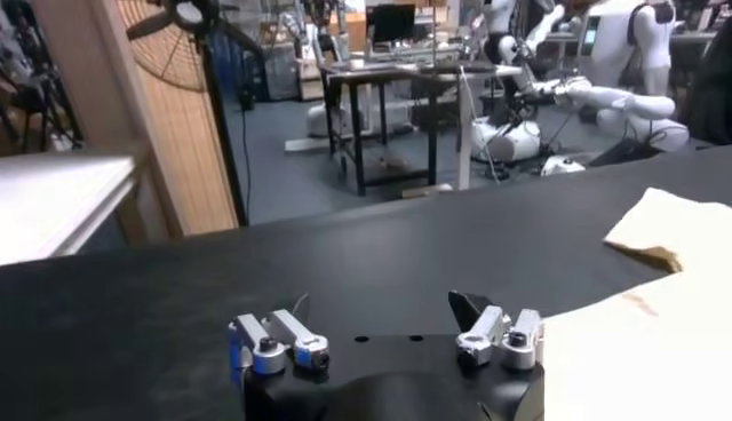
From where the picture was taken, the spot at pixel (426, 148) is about 129.8 in away.
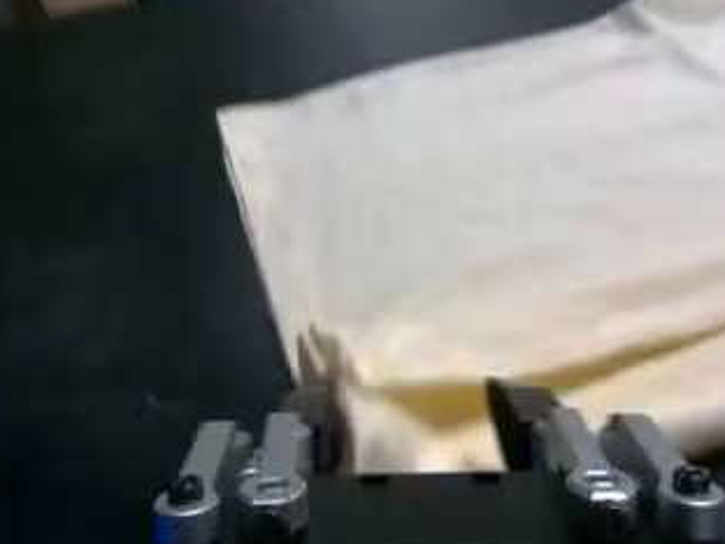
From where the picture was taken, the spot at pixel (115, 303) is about 13.7 in away.
